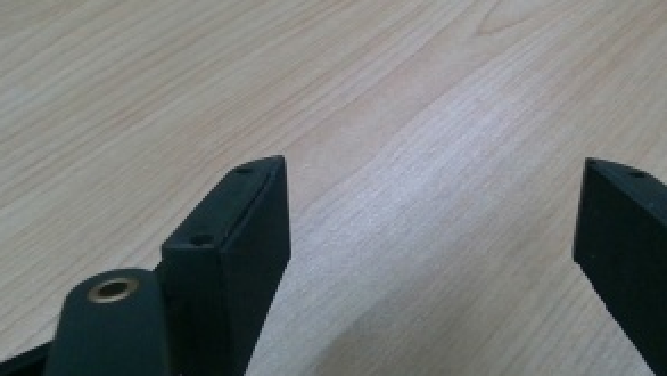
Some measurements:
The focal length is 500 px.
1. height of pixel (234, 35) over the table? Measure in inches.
Approx. 0.0 inches.
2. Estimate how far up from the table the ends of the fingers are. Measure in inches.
Approx. 1.0 inches.
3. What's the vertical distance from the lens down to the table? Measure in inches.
Approx. 4.9 inches.
